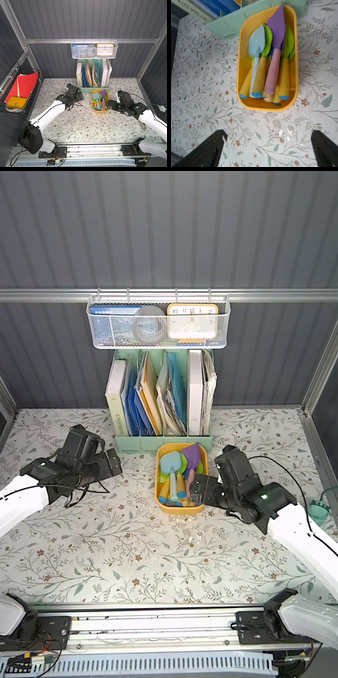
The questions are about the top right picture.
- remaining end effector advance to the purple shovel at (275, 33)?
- 8.7 in
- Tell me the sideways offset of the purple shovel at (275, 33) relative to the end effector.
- 0.7 in right
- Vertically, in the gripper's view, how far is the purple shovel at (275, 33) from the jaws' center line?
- 3.3 in up
